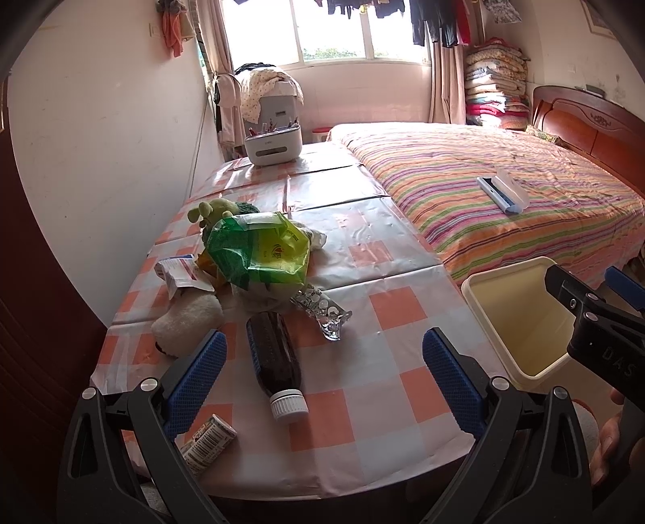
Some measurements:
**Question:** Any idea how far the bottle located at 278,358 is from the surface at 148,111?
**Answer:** 1.068 metres

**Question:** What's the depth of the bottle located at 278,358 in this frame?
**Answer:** 0.215 metres

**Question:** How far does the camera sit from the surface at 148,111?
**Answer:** 0.668 metres

